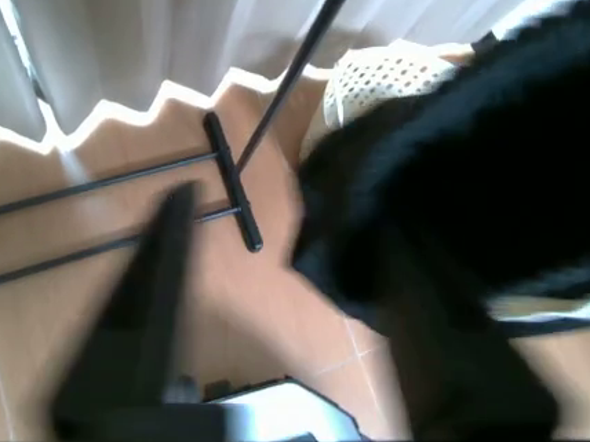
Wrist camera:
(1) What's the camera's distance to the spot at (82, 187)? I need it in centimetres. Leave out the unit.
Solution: 107.9
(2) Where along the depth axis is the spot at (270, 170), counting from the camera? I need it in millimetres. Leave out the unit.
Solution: 1317
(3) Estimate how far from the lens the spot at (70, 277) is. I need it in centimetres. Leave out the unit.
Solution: 102.8
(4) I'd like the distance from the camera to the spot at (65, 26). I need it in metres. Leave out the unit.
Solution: 0.767
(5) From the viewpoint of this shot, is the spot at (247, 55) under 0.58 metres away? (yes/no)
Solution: no
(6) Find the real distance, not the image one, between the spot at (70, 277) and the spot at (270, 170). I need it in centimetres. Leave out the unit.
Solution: 61.9
